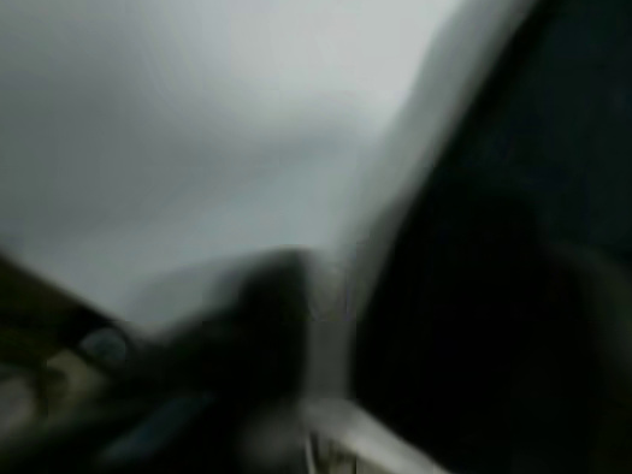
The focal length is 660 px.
The camera is separated from the spot at pixel (376, 0) by 12.8 cm.
The spot at pixel (211, 243) lies at roughly 13.0 cm from the camera.
The distance separating the spot at pixel (376, 0) and the spot at pixel (153, 298) is roughly 7.0 cm.
The distance between the lens and the spot at pixel (391, 80) is 12.8 cm.
Straight-line distance, the spot at pixel (211, 243) to the spot at pixel (391, 80): 4.6 cm.
The spot at pixel (19, 71) lies at roughly 13.2 cm from the camera.
In camera coordinates, the spot at pixel (204, 218) has a depth of 13.0 cm.
The camera is separated from the spot at pixel (153, 298) by 13.1 cm.
